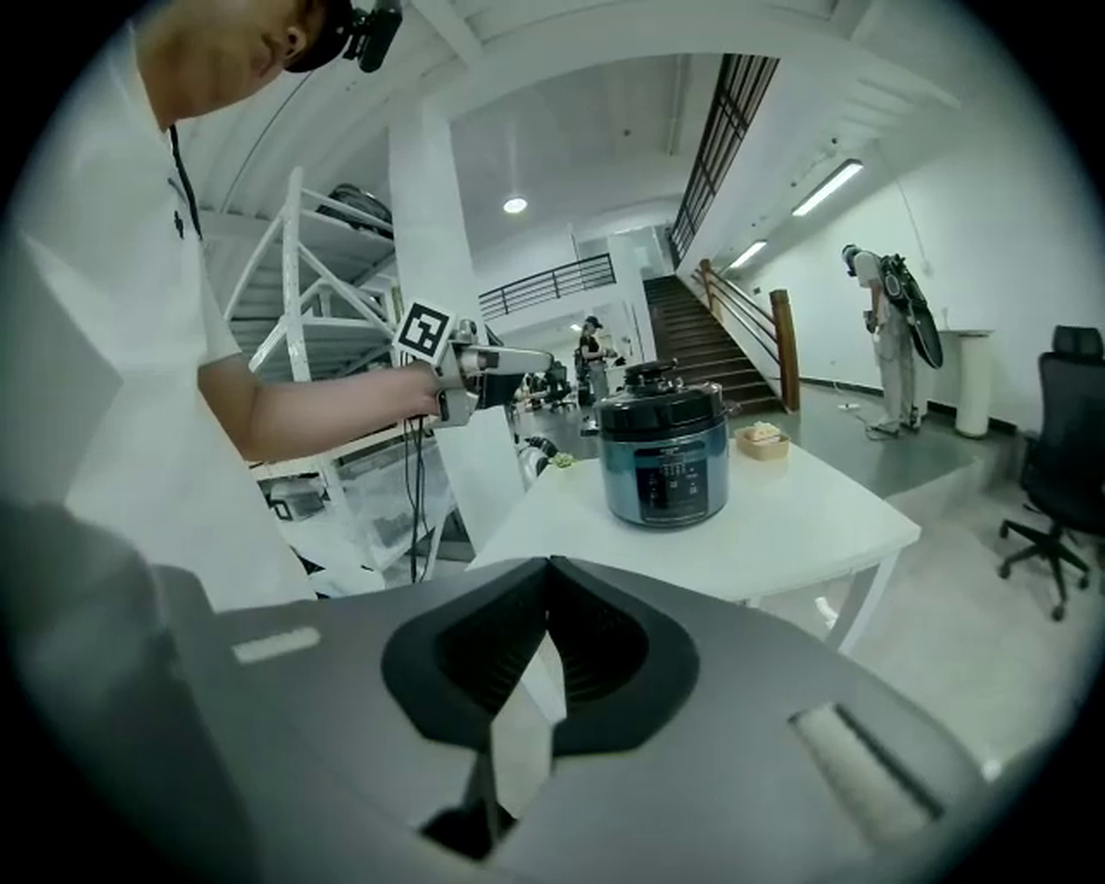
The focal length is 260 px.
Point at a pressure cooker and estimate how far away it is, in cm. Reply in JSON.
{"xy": [662, 430], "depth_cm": 37.9}
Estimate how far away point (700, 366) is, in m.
3.17
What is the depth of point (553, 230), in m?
5.87
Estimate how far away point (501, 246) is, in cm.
612.0
